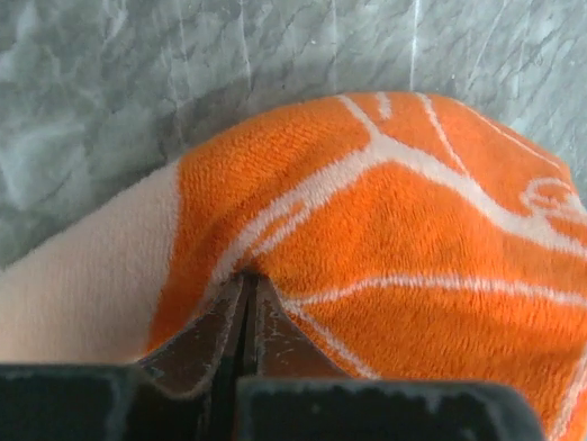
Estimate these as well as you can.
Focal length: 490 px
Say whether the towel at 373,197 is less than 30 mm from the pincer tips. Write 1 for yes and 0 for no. 0
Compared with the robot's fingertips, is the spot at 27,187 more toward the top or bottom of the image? top
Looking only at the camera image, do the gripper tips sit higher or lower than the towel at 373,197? lower
